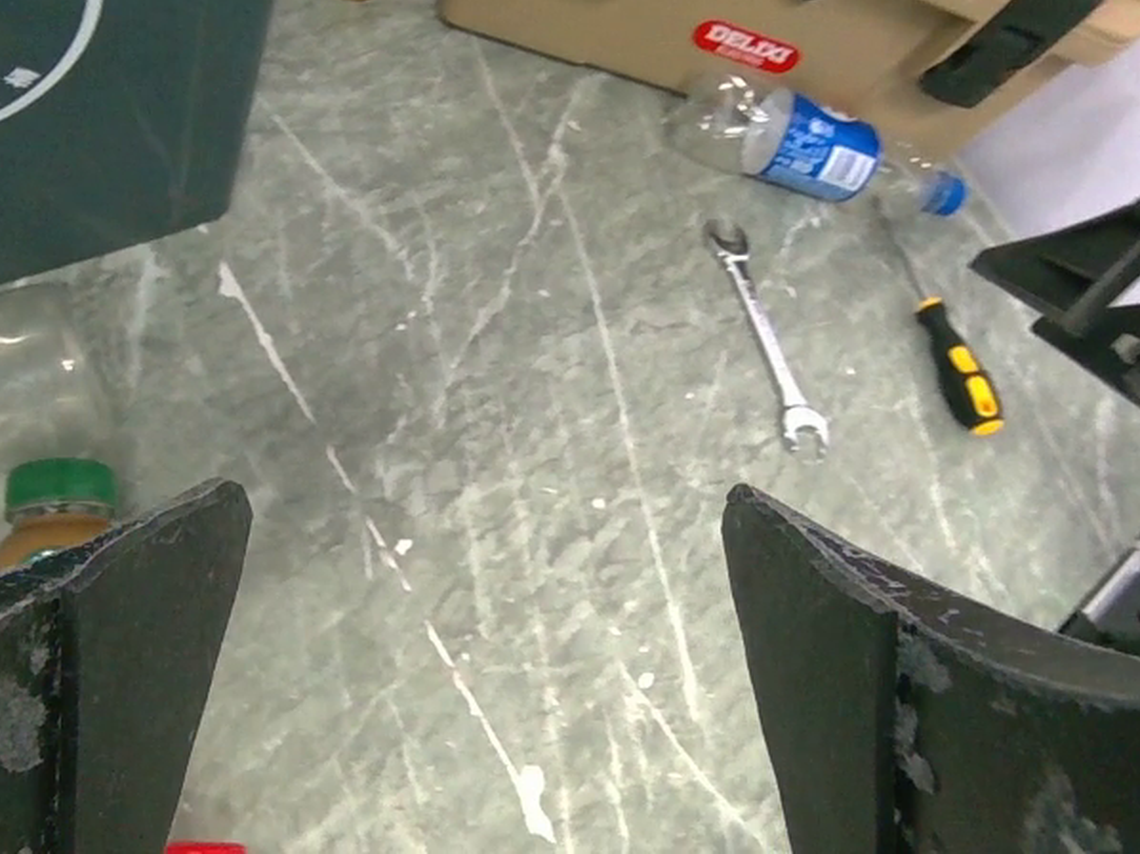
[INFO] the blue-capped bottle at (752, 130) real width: 57 millimetres
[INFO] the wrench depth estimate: 564 millimetres
